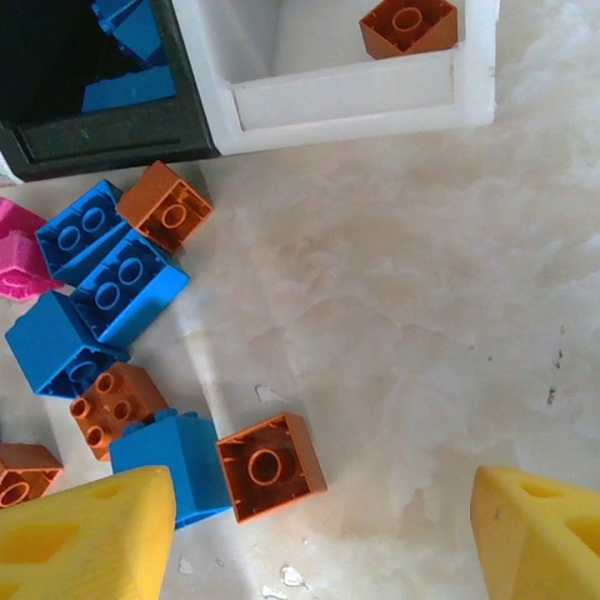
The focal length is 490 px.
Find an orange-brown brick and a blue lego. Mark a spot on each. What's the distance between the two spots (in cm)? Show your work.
Orange-brown brick: at (124, 396), depth ≈ 21.4 cm
Blue lego: at (60, 356), depth ≈ 21.5 cm
Offset in the image plane ≈ 3.4 cm
Depth offset = 21.5 - 21.4 = 0.1 cm
Distance = sqrt(offset in the image plane^2 + depth offset^2) = sqrt(3.4^2 + 0.1^2) = 3.4 cm
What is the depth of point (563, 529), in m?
0.067
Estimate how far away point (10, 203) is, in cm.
25.9
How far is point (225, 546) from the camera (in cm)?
20.1
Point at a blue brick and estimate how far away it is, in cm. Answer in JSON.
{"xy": [76, 238], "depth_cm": 25.4}
